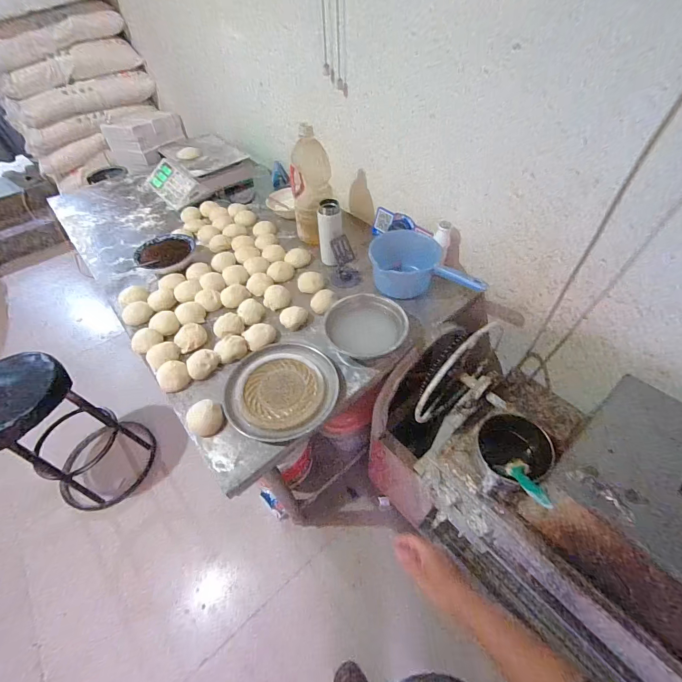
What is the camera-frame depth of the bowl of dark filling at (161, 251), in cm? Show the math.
Opposite edges: (134, 261), (195, 246)
Actual span across the view ≈ 19.4 cm
Span in pixels = √((195 − 134)² + (261 − 246)²) = 63 px
Focal length ≈ 330 px
Depth = focal length × actual span / span in pixels = 330 × 19.4 / 63 = 101.6 cm
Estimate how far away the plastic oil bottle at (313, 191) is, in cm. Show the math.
Opposite edges: (307, 123), (314, 246)
Actual span across the view ≈ 36.1 cm
Span in pixels = √((314 − 307)² + (246 − 123)²) = 123 px
Depth = focal length × actual span / span in pixels = 330 × 36.1 / 123 = 96.9 cm
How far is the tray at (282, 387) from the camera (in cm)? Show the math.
Opposite edges: (223, 392), (343, 392)
Actual span across the view ≈ 26.0 cm
Span in pixels = 343 − 223 = 120 px
Depth = focal length × actual span / span in pixels = 330 × 26.0 / 120 = 71.5 cm
